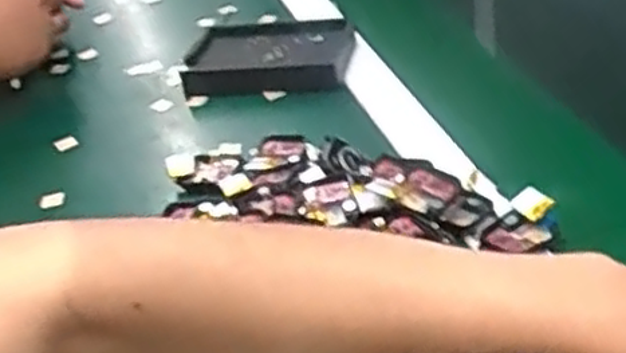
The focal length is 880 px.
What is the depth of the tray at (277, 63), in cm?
76.9
